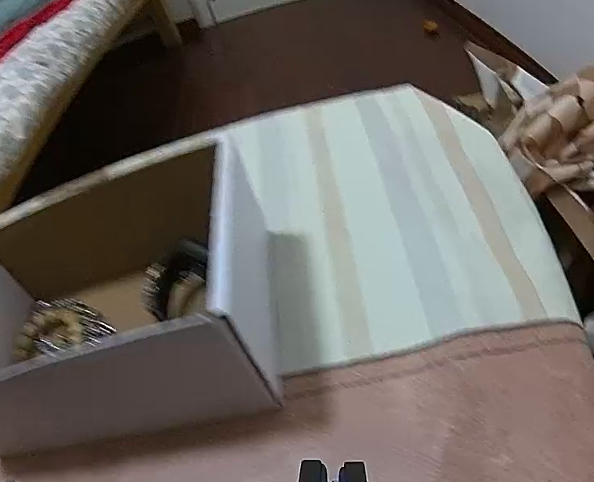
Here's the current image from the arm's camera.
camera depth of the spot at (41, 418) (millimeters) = 191
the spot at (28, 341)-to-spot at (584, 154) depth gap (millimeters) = 289
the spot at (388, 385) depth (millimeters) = 197
